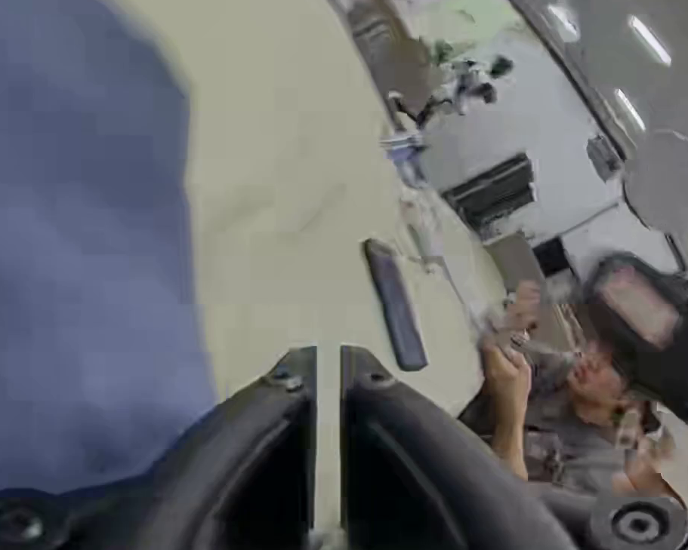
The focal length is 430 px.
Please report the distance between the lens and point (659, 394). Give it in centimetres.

around 17 cm

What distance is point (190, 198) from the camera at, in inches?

around 9 in

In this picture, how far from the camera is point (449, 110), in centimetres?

around 411 cm

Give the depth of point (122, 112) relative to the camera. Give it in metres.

around 0.19 m

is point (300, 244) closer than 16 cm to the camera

nope

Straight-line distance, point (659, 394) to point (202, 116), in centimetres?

around 31 cm

